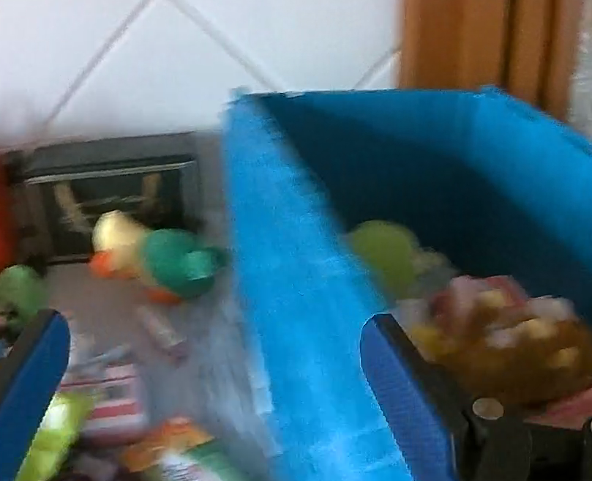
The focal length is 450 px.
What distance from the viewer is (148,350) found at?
21.37 inches

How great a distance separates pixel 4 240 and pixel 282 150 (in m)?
0.496

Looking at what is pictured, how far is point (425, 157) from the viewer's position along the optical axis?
0.645 m

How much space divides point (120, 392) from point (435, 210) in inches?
20.59

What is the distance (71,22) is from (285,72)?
39.5 centimetres

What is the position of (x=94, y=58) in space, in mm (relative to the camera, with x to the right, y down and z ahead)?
(-330, -304, 650)

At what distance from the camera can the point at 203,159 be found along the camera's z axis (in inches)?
32.38

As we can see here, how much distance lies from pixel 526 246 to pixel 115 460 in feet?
1.830

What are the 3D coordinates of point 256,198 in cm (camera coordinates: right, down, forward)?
(-3.4, -3.7, 38.8)

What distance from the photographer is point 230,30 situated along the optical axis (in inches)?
28.06

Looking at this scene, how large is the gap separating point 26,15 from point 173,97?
29.9cm

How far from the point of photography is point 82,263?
68.1cm

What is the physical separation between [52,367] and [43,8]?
716 mm

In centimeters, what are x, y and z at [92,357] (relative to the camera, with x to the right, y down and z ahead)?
(-22.2, 13.7, 45.7)

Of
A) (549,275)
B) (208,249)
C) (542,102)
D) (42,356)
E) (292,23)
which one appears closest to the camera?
(42,356)

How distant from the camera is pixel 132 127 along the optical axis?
29.06 inches

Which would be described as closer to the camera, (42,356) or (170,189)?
(42,356)

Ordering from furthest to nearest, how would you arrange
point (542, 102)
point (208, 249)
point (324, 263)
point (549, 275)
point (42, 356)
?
point (542, 102) > point (208, 249) > point (549, 275) > point (324, 263) > point (42, 356)

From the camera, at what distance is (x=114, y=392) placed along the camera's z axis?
433 mm

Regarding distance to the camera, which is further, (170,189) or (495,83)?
(495,83)

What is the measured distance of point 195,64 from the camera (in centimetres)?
72.2

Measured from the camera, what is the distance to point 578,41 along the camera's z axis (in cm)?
83.6

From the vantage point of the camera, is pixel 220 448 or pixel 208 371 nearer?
pixel 220 448
